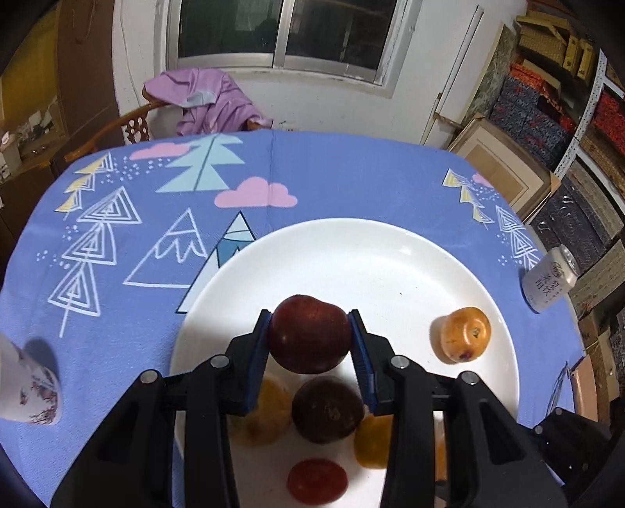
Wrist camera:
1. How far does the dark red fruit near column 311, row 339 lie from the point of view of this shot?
Estimated at 9.6 cm.
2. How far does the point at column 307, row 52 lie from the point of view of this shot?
Estimated at 85.7 cm.
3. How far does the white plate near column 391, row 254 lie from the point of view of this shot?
Estimated at 20.2 cm.
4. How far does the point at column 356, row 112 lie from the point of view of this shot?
Estimated at 105.5 cm.
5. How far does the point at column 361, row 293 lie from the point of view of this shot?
Estimated at 19.1 cm.
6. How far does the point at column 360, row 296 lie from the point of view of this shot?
Estimated at 18.9 cm.
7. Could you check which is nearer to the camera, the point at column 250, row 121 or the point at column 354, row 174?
The closer one is the point at column 354, row 174.
